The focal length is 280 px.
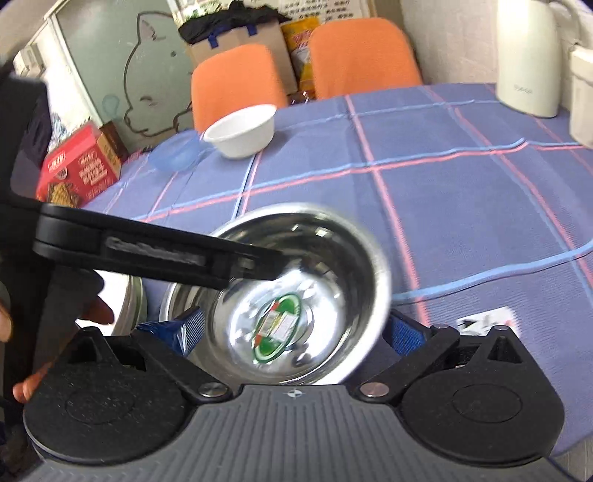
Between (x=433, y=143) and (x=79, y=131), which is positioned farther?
(x=79, y=131)

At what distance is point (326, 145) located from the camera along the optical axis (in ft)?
1.156

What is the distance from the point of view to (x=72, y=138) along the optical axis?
439 millimetres

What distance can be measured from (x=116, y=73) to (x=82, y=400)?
1855 mm

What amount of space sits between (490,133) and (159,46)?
1589mm

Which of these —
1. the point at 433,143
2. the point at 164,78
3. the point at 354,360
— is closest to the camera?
the point at 354,360

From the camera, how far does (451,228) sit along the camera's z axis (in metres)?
0.203

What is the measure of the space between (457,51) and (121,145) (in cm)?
186.6

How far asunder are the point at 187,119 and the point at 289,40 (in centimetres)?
77.1

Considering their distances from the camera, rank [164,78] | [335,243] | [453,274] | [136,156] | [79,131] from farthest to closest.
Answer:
1. [136,156]
2. [164,78]
3. [79,131]
4. [453,274]
5. [335,243]

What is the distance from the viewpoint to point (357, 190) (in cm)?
26.9

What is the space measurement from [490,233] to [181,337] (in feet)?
0.748

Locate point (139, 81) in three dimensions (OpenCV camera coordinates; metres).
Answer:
(-0.925, -0.955, 1.226)

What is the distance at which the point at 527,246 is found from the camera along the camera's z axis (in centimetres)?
16.6

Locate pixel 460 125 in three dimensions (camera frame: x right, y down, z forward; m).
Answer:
(0.228, -0.164, 0.311)

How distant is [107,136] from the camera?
1.321m

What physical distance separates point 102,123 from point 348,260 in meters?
1.996

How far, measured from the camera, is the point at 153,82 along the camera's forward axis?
1245 mm

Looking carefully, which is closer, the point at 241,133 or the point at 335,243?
the point at 335,243

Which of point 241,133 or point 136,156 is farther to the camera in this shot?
point 136,156

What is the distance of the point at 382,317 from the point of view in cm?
11.1

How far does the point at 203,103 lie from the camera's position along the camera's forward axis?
87.7 centimetres

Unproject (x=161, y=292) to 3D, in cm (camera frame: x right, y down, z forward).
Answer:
(-13.0, 4.7, 24.1)
